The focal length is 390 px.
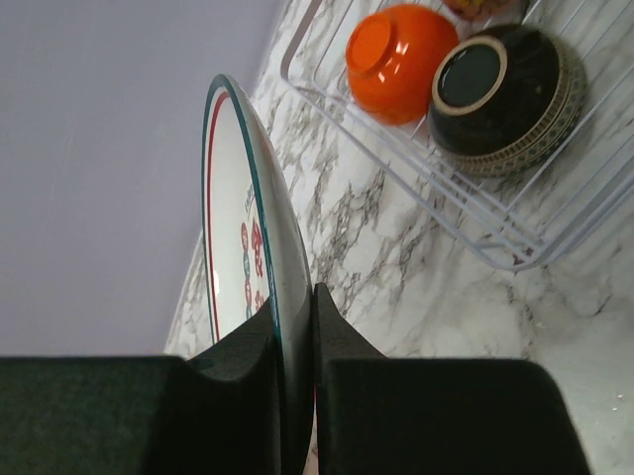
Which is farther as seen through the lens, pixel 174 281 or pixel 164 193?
pixel 174 281

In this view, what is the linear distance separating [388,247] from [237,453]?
35.6cm

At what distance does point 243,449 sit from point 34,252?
671mm

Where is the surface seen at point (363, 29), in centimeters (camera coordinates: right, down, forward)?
(3.9, -19.3, 34.8)

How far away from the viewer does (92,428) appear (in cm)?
3.1

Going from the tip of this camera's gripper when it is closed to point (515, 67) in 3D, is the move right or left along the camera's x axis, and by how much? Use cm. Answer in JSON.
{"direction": "right", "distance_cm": 13.2}

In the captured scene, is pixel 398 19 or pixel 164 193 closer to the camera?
pixel 398 19

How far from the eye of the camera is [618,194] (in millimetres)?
260

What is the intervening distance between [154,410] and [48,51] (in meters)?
0.618

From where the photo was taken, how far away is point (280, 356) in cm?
8.0

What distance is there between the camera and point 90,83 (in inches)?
20.74

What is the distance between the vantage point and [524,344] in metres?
0.294

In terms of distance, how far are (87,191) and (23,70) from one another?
6.83 inches

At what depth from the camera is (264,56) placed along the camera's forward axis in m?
0.631

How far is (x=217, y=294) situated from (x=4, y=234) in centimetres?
49.2

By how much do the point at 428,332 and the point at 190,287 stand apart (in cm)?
50.0

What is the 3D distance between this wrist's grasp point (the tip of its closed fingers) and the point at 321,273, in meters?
0.318

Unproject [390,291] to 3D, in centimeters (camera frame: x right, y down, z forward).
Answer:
(7.1, 4.9, 39.1)

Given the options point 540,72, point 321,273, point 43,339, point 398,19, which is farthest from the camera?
point 43,339

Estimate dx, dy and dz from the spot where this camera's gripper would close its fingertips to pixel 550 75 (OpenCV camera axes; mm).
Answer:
(154, -125, 96)

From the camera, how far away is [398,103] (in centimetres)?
34.6

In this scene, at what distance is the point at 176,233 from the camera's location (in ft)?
2.289

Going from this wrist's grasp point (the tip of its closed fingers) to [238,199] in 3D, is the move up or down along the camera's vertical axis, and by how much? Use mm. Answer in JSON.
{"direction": "up", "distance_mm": 42}

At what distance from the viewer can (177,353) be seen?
2.375 feet

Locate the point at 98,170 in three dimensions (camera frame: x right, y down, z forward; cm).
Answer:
(-33.4, -10.8, 58.1)

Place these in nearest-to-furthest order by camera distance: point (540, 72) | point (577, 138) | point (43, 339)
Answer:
point (540, 72)
point (577, 138)
point (43, 339)

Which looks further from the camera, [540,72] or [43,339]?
[43,339]
